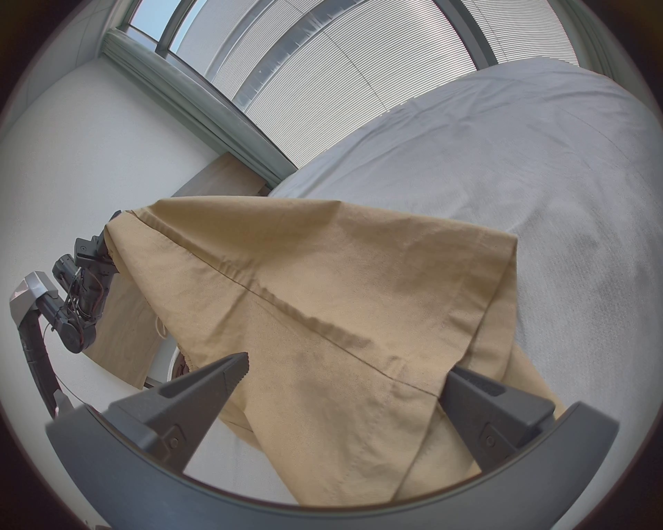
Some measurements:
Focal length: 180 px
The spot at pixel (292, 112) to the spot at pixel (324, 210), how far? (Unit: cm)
120.0 cm.
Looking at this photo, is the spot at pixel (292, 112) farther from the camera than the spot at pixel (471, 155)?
Yes.
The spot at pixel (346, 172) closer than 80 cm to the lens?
Yes.
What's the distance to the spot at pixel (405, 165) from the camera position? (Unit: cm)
26.5 cm.
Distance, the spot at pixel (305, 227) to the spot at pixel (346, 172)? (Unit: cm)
32.8 cm.
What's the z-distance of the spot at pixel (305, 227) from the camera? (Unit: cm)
18.5 cm.
